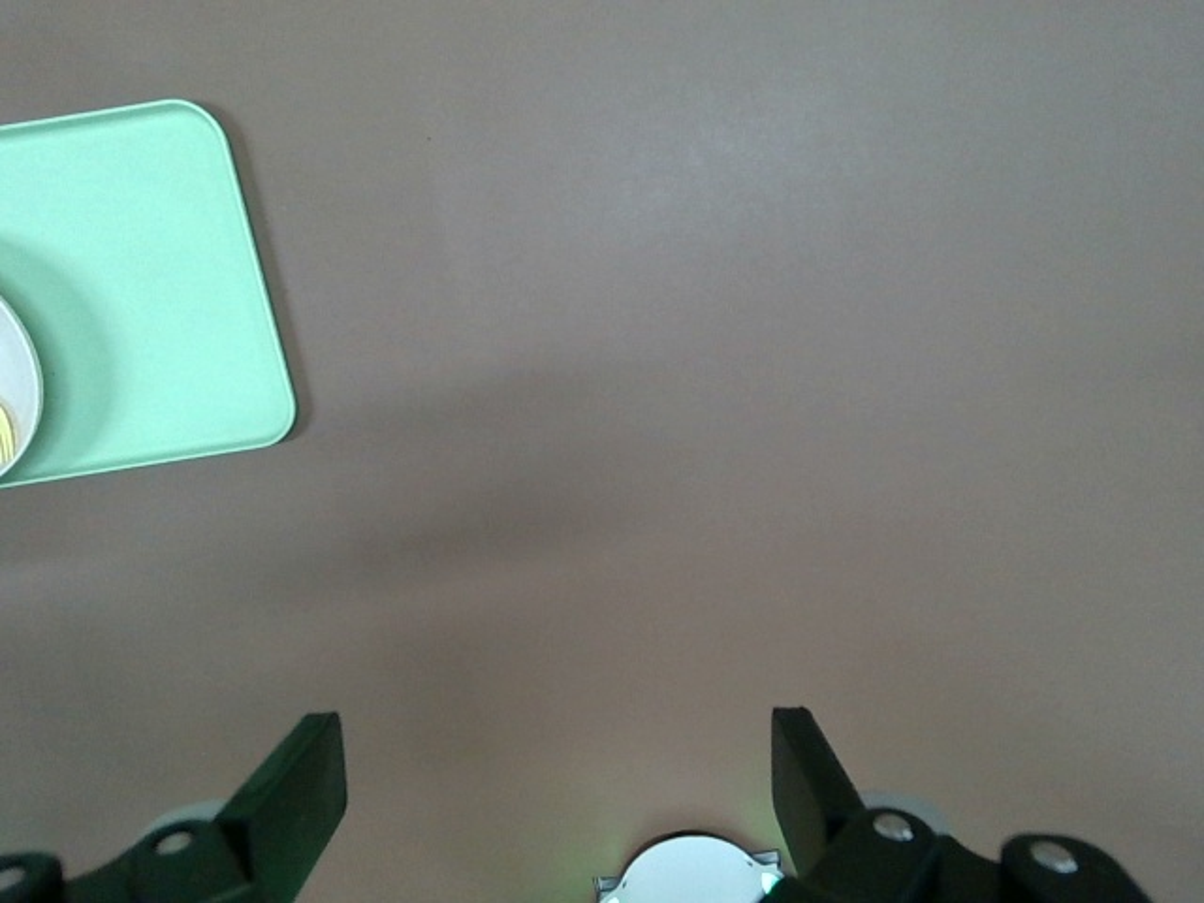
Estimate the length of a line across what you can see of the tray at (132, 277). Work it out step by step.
Physical span ~ 26.8 cm
Edge pixels: (95, 113), (151, 462)
Span in the image = sqrt((151 - 95)**2 + (462 - 113)**2) = 353 px
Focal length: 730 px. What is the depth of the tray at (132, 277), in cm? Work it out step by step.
Depth = focal length * physical span / span in the image = 730 * 26.8 / 353 = 55.4 cm
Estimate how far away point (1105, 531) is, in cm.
63.1
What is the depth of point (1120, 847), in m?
0.718
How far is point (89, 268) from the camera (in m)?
0.562
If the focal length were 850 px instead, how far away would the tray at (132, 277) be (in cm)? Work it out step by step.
Depth = focal length * physical span / span in the image = 850 * 26.8 / 353 = 64.5 cm
